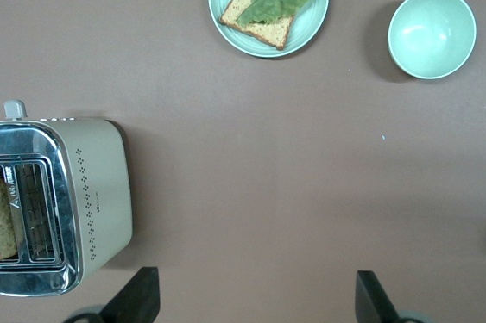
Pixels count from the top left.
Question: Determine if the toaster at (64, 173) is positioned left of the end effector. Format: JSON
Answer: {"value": true}

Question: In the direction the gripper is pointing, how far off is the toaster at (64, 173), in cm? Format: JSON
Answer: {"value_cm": 28.8}

